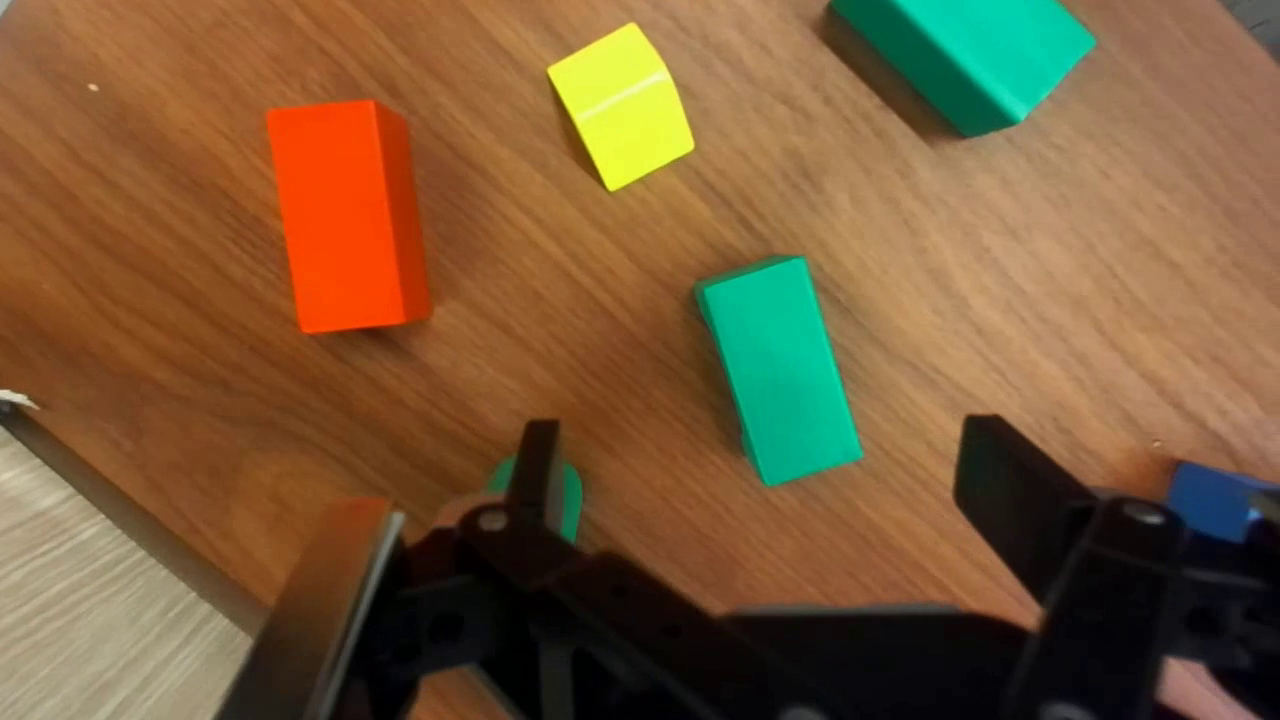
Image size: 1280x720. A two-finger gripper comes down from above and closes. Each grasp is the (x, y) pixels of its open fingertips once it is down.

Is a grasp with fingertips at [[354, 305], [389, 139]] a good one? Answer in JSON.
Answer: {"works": false, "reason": "too_narrow"}

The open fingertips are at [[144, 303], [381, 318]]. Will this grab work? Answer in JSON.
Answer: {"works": false, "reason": "finger_hits_object"}

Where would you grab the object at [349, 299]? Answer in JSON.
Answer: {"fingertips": [[252, 219], [493, 234]]}

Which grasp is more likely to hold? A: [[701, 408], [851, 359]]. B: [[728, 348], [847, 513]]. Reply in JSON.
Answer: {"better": "A", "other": "finger_hits_object"}

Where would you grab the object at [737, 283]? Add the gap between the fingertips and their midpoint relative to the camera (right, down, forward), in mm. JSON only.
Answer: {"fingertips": [[690, 390], [851, 338]], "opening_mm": 54, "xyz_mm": [41, 1, 237]}

